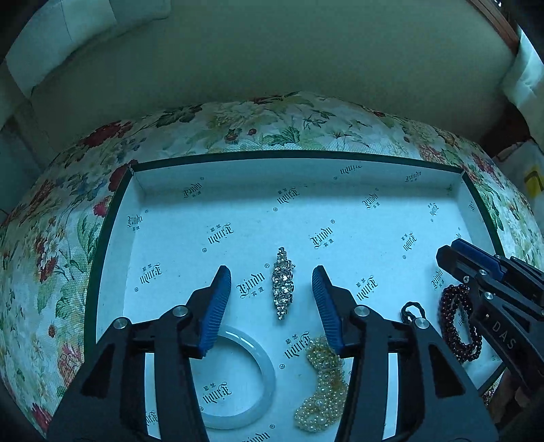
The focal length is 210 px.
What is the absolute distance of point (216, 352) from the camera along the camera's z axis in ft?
0.335

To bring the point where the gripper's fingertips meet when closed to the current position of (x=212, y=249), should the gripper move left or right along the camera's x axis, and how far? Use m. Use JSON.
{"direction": "left", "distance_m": 0.040}

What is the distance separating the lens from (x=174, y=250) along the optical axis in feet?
0.444

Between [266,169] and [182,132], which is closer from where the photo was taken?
[266,169]

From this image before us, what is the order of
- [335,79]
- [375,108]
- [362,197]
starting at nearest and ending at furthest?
[362,197] → [335,79] → [375,108]

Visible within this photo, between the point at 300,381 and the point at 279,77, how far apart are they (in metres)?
0.381

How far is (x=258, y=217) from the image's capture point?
0.496ft

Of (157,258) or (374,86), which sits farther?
(374,86)

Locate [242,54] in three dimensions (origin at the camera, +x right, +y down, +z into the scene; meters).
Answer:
(-0.045, -0.258, 0.250)

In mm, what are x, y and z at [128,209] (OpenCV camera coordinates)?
(-109, -8, 133)

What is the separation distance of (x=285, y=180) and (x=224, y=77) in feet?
0.808

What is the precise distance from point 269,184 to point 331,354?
0.125 meters

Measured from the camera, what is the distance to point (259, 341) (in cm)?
10.8

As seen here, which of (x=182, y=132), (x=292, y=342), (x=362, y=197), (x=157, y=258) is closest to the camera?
(x=292, y=342)

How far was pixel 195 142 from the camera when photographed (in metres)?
0.220

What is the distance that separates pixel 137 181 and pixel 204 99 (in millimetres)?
224

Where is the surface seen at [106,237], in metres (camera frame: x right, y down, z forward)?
(-0.109, 0.012, 0.107)

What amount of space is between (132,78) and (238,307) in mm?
380

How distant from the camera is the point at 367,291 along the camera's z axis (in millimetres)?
124

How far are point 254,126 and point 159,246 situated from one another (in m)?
0.159

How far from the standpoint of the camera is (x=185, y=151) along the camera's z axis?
21.2cm

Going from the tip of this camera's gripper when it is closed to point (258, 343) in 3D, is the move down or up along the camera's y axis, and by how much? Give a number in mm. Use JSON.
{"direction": "down", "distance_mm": 34}

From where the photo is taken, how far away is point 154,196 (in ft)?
0.508

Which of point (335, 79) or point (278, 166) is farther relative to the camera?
point (335, 79)

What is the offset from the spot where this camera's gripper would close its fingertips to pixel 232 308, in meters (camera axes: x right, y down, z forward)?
(-0.024, 0.019, -0.013)

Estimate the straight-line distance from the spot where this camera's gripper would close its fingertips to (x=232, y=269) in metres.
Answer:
0.025

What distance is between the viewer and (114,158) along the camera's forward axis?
0.709 feet
